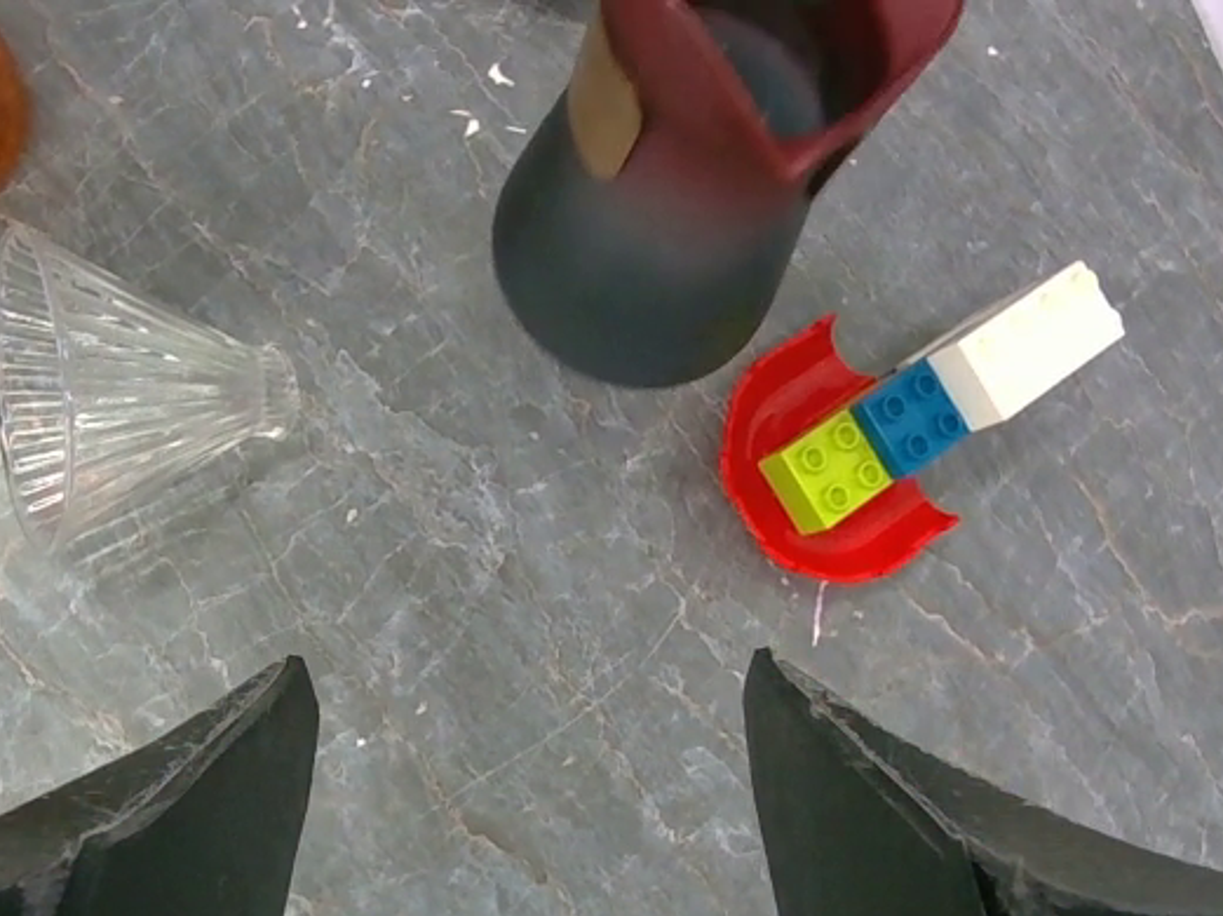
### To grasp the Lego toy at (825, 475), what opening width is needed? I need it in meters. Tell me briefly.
Close to 0.038m.

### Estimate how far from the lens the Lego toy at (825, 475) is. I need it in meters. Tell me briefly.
I'd estimate 0.358m.

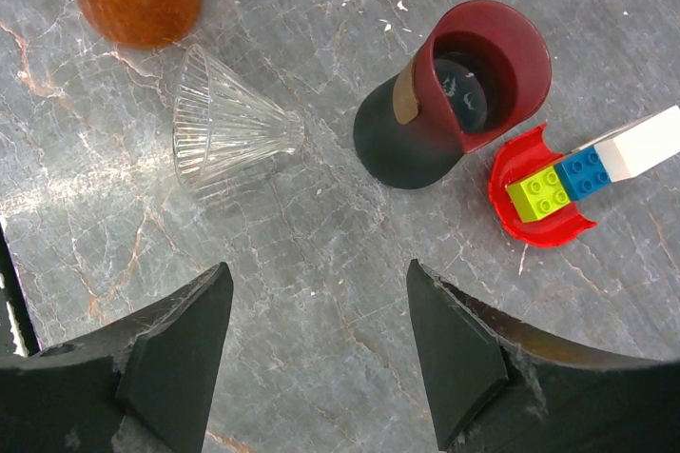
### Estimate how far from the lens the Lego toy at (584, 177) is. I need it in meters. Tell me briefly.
I'd estimate 0.307m.

